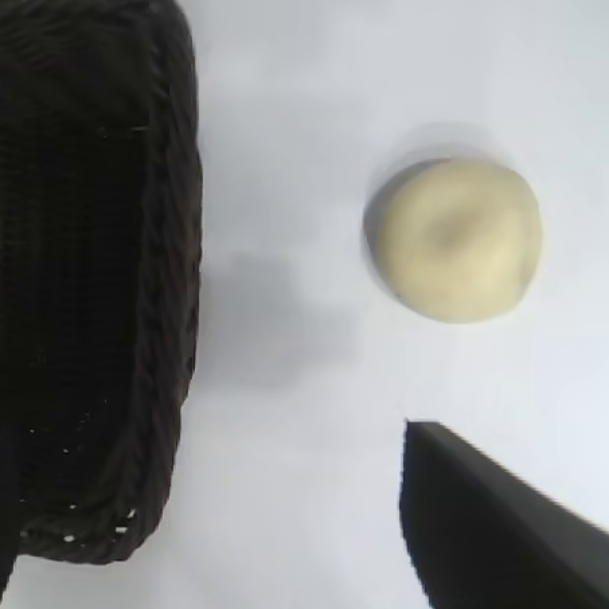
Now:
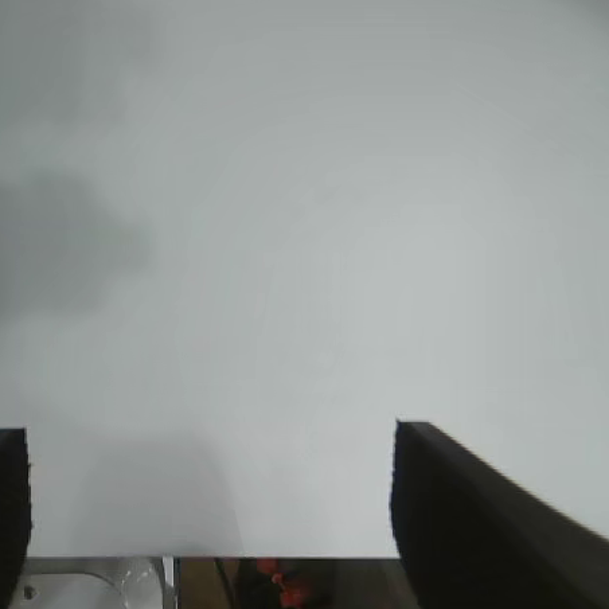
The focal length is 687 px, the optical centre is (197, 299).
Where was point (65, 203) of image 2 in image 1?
hidden
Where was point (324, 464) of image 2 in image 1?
out of view
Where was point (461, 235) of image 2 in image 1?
out of view
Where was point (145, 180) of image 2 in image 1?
[525, 433]
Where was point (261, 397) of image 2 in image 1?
out of view
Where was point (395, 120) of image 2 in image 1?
out of view
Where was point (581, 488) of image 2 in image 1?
out of view
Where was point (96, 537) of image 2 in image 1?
out of view
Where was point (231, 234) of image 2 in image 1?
out of view
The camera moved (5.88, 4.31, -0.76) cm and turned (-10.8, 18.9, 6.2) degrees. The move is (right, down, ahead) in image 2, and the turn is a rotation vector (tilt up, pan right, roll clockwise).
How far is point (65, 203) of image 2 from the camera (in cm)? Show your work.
Same point in image 1: hidden, so can't triangulate
Depth by eye ≈ 31.8 cm
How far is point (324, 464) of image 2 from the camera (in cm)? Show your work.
Same point in image 1: out of view, so can't triangulate
Depth by eye ≈ 34.2 cm
